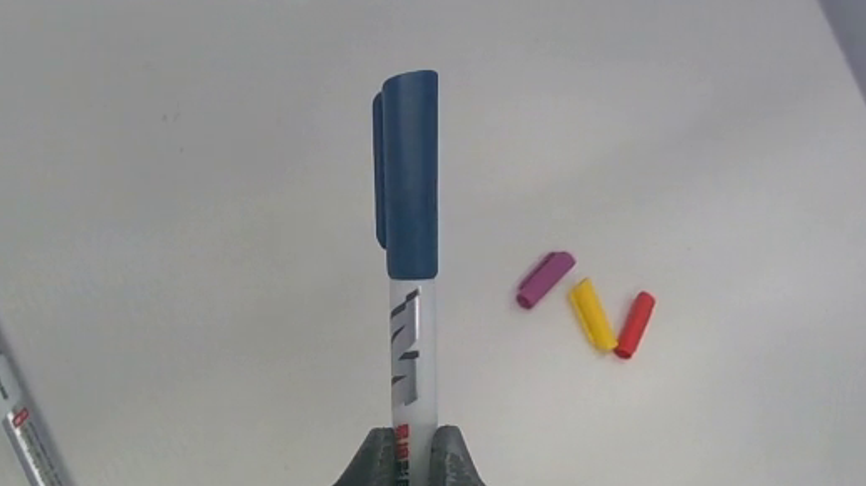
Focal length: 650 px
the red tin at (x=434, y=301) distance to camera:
not in frame
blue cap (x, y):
(x=410, y=176)
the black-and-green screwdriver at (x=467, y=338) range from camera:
not found
